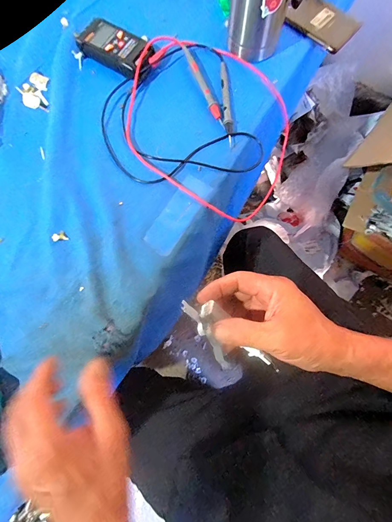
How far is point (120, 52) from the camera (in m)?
0.432
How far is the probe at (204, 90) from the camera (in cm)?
43.4
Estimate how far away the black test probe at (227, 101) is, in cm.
43.2
